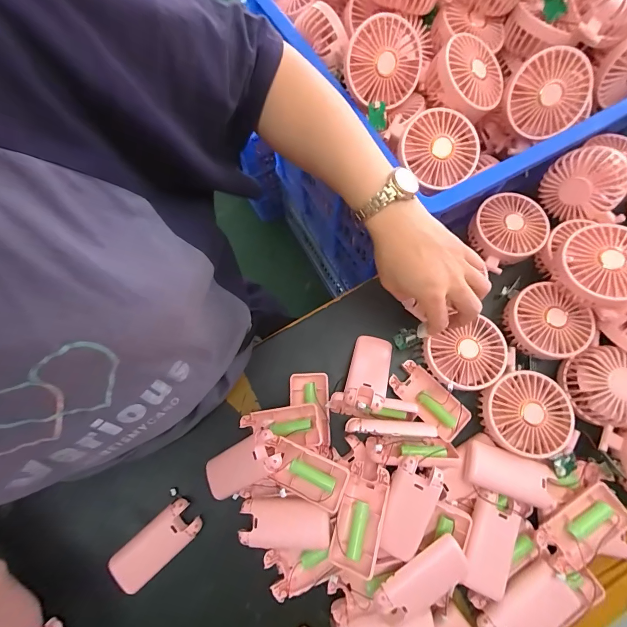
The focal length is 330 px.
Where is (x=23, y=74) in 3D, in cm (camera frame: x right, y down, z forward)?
(-13.1, -10.8, 14.9)

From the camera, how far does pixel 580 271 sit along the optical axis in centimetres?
35.3

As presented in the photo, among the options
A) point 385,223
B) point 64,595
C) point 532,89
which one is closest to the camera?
point 385,223

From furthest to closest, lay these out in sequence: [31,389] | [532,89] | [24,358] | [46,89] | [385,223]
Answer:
[532,89]
[385,223]
[31,389]
[24,358]
[46,89]

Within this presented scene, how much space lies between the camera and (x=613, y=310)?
0.36 m

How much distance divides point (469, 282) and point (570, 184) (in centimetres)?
22.0

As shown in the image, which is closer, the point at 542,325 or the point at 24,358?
the point at 24,358

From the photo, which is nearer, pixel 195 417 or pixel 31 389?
pixel 31 389

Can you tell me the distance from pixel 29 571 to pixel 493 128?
75.4 centimetres

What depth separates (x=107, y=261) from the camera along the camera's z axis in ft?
0.69

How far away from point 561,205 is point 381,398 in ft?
1.11

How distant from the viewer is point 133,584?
1.100 ft

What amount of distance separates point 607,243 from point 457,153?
7.26 inches

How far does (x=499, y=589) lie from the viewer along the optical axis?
31.7 centimetres

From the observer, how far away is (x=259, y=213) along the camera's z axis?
1.18 meters

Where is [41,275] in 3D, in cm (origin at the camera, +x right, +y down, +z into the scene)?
(-15.1, -2.1, 18.3)

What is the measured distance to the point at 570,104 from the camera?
1.237 ft

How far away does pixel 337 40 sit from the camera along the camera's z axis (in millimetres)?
418

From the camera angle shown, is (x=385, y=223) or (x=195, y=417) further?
(x=195, y=417)

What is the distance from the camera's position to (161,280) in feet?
0.81

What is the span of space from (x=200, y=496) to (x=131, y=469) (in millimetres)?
84

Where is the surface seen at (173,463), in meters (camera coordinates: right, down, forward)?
(-0.164, 0.175, 0.385)

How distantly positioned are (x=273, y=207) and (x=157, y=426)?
37.58 inches
